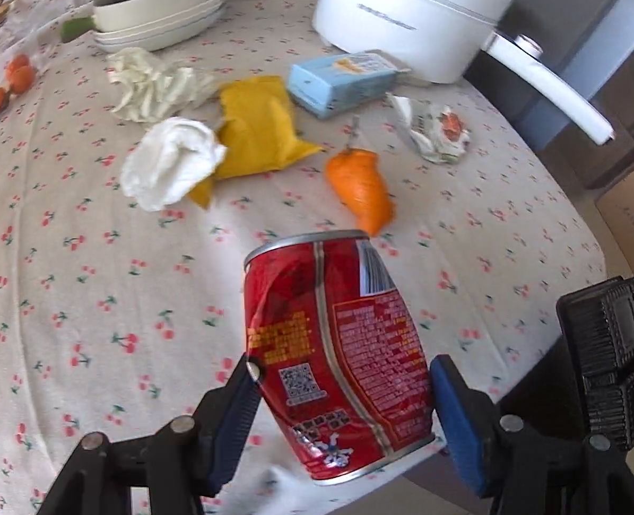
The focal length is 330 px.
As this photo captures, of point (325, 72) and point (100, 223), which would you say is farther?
point (325, 72)

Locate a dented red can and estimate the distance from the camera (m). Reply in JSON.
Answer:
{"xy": [339, 348], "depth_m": 0.097}

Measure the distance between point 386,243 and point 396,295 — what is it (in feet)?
0.359

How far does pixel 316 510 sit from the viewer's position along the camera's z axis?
155 mm

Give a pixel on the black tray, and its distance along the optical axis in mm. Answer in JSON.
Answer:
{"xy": [615, 353], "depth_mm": 115}

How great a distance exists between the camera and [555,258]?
251 mm

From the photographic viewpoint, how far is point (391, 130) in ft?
0.922

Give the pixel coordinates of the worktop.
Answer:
[42, 263]

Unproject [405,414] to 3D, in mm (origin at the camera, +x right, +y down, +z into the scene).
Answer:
(27, 50, 92)

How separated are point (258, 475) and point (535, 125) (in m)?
0.590

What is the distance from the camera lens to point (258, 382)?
9.5cm

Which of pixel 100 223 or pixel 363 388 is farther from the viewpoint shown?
pixel 100 223

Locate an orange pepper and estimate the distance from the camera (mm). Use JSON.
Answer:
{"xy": [360, 189], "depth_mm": 201}

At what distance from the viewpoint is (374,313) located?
104 millimetres

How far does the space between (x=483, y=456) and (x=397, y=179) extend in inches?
8.68

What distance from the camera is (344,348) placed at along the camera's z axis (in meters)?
0.097

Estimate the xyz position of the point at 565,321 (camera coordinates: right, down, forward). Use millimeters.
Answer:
(139, 34, 142)

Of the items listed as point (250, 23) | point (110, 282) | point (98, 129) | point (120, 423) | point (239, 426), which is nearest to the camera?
point (239, 426)

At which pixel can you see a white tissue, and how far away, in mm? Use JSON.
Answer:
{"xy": [169, 162], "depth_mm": 190}

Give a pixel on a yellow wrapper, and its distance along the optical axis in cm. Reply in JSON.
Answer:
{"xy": [254, 130], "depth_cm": 21.8}

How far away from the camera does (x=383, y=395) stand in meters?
0.094

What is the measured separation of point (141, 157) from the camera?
19.1 cm

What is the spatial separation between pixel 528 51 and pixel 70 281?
1.647 feet
